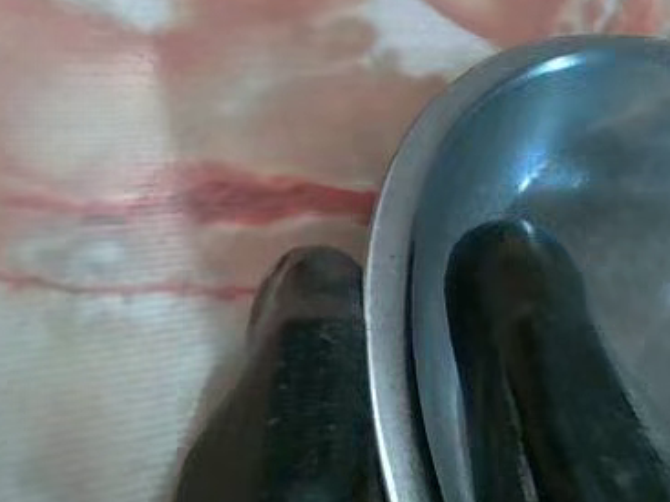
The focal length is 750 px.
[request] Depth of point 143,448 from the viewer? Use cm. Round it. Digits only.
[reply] 10
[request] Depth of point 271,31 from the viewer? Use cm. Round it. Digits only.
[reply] 16
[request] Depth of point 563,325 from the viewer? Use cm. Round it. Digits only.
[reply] 7
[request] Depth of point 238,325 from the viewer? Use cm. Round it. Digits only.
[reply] 12
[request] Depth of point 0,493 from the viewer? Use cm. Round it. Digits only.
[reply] 10
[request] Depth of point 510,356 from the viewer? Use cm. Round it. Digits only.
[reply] 7
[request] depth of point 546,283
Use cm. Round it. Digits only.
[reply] 8
